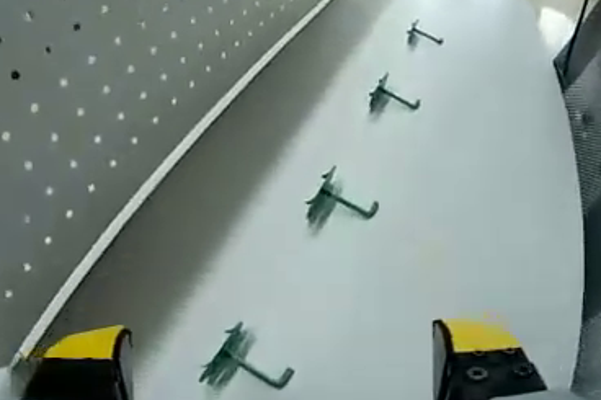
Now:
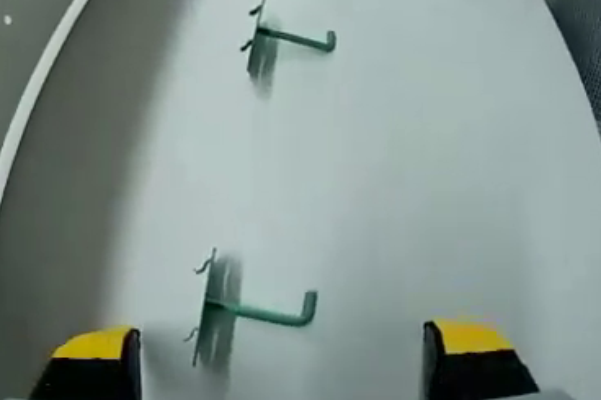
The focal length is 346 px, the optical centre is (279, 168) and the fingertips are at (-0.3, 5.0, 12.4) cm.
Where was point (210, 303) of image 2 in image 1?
[225, 352]
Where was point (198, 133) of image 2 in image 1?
[260, 249]
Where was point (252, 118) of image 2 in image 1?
[298, 251]
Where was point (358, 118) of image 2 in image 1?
[371, 270]
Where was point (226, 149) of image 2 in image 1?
[274, 266]
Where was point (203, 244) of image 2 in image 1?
[237, 317]
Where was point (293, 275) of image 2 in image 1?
[285, 355]
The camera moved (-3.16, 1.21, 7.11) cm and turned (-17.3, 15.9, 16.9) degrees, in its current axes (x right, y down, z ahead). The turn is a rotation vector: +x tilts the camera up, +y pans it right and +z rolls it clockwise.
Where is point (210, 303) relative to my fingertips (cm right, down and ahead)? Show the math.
Match in image 1: (225, 352)
Lens distortion: too large to triangulate
Depth ≈ 12.7 cm
Right of the camera ≈ -2.7 cm
Down from the camera ≈ 5.3 cm
From the fingertips = (right, down, depth) - fingertips = (-2.7, 5.3, 12.7) - (-0.3, 5.0, 12.4) = (-2.4, 0.3, 0.3) cm
Between the fingers? maybe
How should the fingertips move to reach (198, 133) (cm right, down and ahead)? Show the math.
Match in image 1: (260, 249)
Lens distortion: too large to triangulate
Depth ≈ 15.7 cm
Right of the camera = (x - centre x) * depth / focal length = (198 - 279) * 15.7 / 346 = -3.7 cm
Down from the camera = (y - centre y) * depth / focal length = (133 - 168) * 15.7 / 346 = -1.6 cm
From the fingertips = (right, down, depth) - fingertips = (-3.7, -1.6, 15.7) - (-0.3, 5.0, 12.4) = (-3.4, -6.6, 3.3) cm
Between the fingers? no
